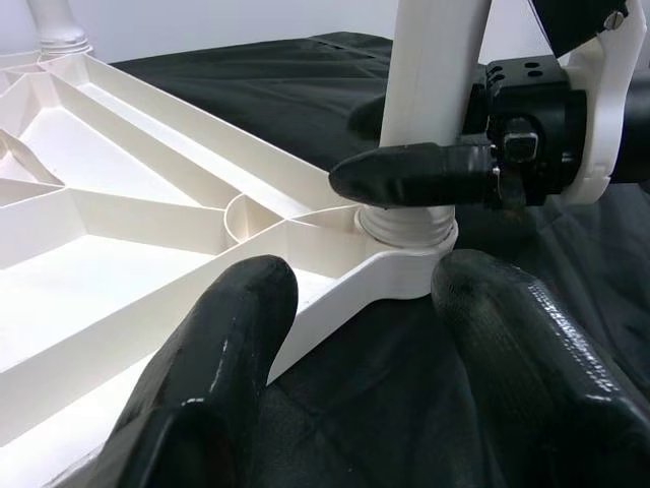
For point (575, 330) and point (458, 49), whose distance to the camera is larger? Tell me briefly.
Point (458, 49), it's more distant.
How far is point (89, 417) located from point (558, 162)? Tell me briefly.
About 20.4 cm.
How far does point (575, 330) sit from point (472, 48)? Tell me briefly.
Just about 13.3 cm.
Depth estimate for point (472, 48), please. Tell me briefly.
15.9 cm.
point (561, 111) further than 33 cm from cam
Write 1 for yes and 0 for no.
0
What's the z-distance of point (89, 417) from the camera? Tell me briefly.
It's 15.3 cm away.
